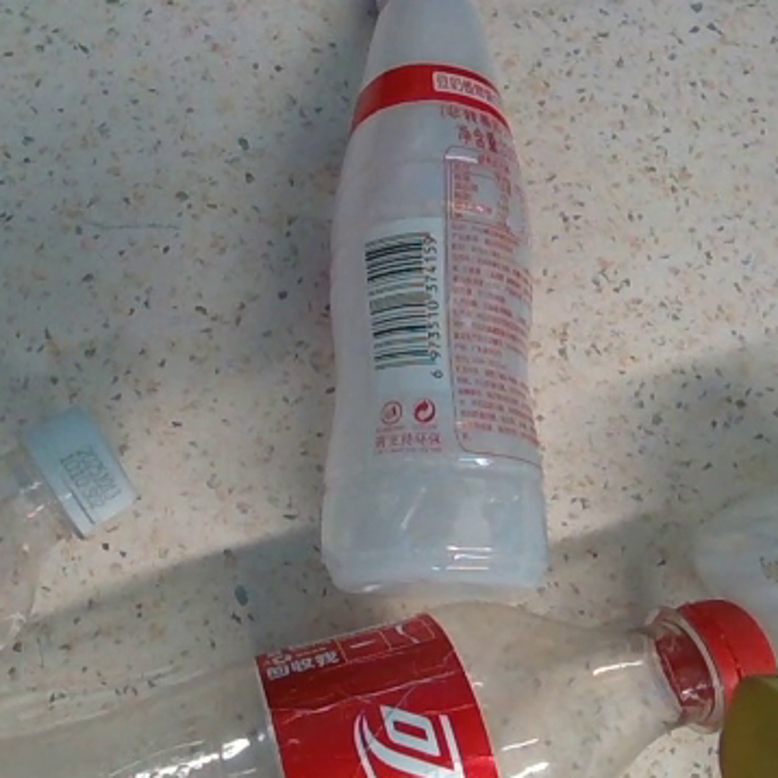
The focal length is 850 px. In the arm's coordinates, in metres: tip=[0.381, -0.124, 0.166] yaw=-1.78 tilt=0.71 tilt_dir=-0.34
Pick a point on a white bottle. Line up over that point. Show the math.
White bottle: pixel (435, 496)
Where the gripper would land: (252, 657)
Error right in the image ~ 0.038 m
Error up in the image ~ 0.036 m
Image right, in the arm's axes = (cos(yaw), sin(yaw)) = (cos(-1.78), sin(-1.78)) = (-0.208, -0.978)
Image up, in the arm's axes = (-sin(yaw), cos(yaw)) = (0.978, -0.208)
Move = error right * image right + error up * image up = 0.038 * (-0.208, -0.978) + 0.036 * (0.978, -0.208) = (0.027, -0.045) m
Goal = tip + move = (0.381, -0.124) + (0.027, -0.045) = (0.408, -0.169) m
Length of the move = sqrt(0.027**2 + (-0.045)**2) = 0.052 m
Lined up before moving (within 0.02 m)? 0.052 >= 0.02, so no
